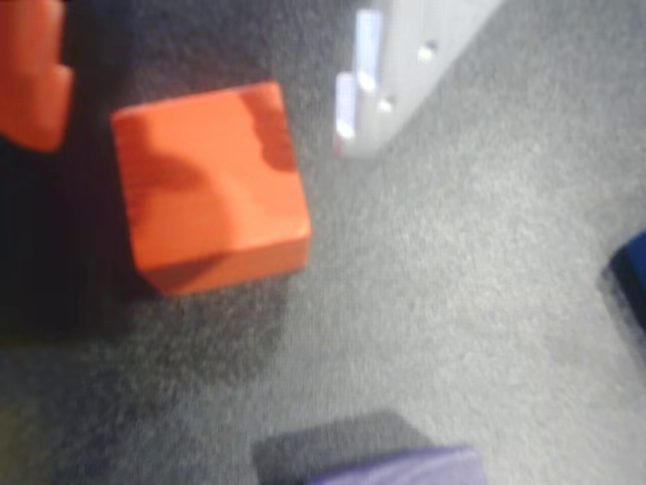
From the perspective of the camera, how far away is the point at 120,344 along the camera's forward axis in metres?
0.118

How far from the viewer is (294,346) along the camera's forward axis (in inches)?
4.71

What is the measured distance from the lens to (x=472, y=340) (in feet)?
0.399

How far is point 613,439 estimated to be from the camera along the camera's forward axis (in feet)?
0.381

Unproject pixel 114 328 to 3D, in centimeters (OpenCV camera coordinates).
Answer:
(-4.2, 1.6, 11.9)

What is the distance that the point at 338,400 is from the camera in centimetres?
11.7

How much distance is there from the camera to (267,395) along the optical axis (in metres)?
0.116

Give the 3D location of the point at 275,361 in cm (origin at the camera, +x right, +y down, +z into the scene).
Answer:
(-1.3, 2.2, 11.8)

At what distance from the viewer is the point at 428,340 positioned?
0.121 metres

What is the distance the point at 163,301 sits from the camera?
12.1 cm

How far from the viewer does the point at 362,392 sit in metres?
0.117

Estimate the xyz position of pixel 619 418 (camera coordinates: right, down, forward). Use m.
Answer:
(0.050, 0.033, 0.118)
